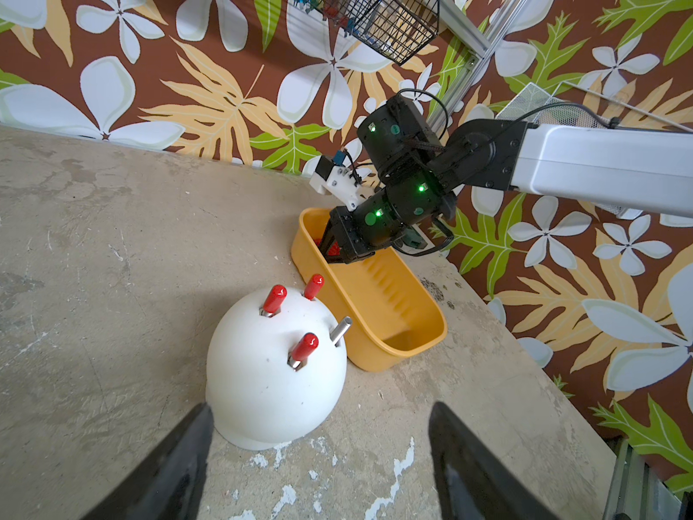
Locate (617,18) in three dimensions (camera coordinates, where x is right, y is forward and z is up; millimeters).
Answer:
(501, 576, 422)

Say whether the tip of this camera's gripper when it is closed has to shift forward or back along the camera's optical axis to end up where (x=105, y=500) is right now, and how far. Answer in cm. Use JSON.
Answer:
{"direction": "back", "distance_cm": 3.9}

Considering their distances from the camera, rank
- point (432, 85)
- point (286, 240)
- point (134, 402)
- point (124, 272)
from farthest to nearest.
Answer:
1. point (432, 85)
2. point (286, 240)
3. point (124, 272)
4. point (134, 402)

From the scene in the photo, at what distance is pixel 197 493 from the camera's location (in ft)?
0.268

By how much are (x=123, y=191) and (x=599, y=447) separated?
0.840 m

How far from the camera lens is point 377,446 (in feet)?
1.045

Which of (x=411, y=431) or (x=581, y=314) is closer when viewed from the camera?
(x=411, y=431)

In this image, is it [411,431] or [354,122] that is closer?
[411,431]

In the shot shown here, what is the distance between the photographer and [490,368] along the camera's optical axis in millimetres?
525

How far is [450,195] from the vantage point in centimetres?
32.0

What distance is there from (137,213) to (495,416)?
563 millimetres

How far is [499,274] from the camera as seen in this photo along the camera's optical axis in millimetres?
743

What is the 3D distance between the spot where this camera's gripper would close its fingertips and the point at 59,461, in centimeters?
22.1

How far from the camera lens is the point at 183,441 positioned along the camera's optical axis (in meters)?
0.074

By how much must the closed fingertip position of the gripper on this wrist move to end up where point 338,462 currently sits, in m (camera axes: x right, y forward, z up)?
(-0.001, 0.189, -0.134)

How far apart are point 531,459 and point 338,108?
2.189ft

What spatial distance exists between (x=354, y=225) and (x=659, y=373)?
0.613m

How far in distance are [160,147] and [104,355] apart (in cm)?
38.5

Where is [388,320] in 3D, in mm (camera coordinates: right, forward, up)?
(64, 463, -88)

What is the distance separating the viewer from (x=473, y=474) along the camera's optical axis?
0.239 feet

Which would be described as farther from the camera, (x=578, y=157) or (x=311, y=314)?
(x=578, y=157)

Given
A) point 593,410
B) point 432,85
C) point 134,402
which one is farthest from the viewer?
point 432,85

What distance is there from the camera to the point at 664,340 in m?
0.554

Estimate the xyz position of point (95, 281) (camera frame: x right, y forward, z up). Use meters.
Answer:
(-0.249, 0.269, -0.020)

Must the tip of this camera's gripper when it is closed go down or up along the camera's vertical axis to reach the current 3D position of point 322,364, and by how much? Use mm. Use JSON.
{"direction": "down", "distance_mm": 22}

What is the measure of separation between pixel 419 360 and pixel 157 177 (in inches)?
18.35

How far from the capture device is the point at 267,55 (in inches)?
19.02
